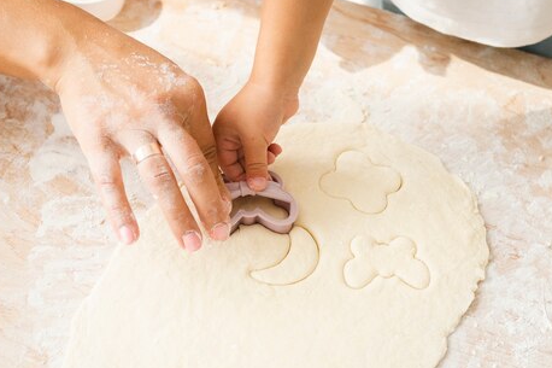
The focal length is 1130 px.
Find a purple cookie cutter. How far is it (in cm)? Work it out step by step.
Pixel: (257, 211)
Endpoints: (232, 198), (297, 212)
Apparent span = √((297 − 232)² + (212 − 198)²) = 66 px
True span ≈ 5.0 cm
Depth = focal length × true span / apparent span = 1130 × 5.0 / 66 = 85.6 cm
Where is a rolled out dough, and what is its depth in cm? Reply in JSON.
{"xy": [280, 337], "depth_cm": 79.8}
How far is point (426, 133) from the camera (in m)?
0.915
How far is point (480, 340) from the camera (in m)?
0.804
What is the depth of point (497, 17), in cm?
91.8
